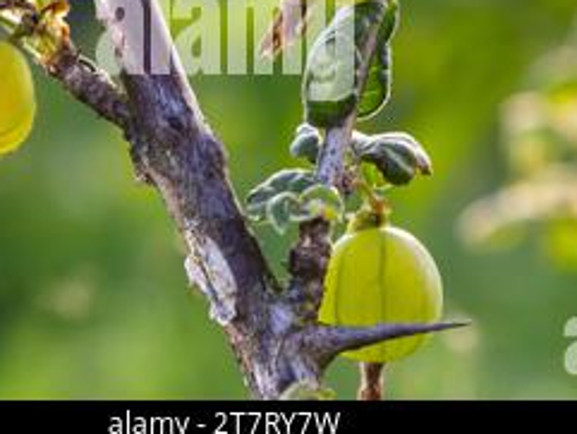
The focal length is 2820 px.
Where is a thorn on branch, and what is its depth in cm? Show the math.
Pixel: (365, 336)
Edges: (305, 346), (468, 322)
Span in pixels = √((468 - 305)² + (346 - 322)²) = 165 px
True span ≈ 1.9 cm
Depth = focal length · true span / span in pixels = 2820 · 1.9 / 165 = 32.5 cm
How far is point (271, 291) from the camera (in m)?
0.337
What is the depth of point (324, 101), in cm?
34.4
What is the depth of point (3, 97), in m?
0.346
